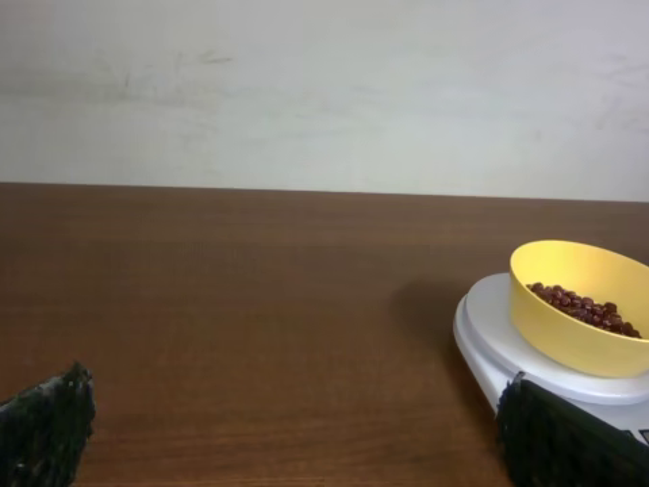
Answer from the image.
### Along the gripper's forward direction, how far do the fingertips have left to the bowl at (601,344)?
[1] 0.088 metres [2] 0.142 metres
[2] 0.142 metres

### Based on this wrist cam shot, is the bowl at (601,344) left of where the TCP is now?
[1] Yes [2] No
[2] No

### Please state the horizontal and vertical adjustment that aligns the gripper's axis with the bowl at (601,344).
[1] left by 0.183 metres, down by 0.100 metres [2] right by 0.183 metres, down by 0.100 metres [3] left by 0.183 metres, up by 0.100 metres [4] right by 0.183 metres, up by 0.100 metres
[2] right by 0.183 metres, down by 0.100 metres

